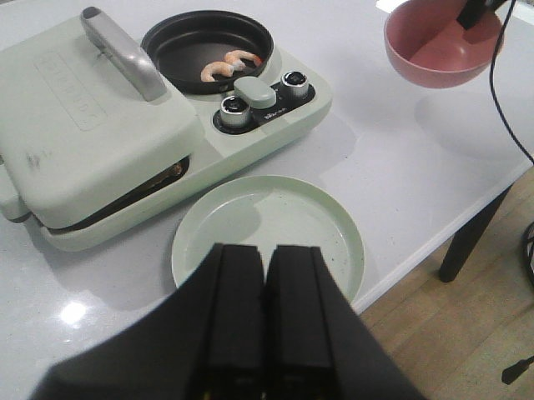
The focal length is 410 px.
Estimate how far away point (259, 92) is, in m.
0.424
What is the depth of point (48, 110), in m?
0.387
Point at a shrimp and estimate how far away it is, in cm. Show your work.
Position in the image: (223, 68)
Edge pixels: (201, 72), (234, 69)
Apparent size = √((234 - 201)² + (72 - 69)²) = 33 px
Physical size ≈ 4.2 cm
Distance from the camera = focal length · physical size / apparent size = 410 · 4.2 / 33 = 52.2 cm
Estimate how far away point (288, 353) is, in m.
0.072
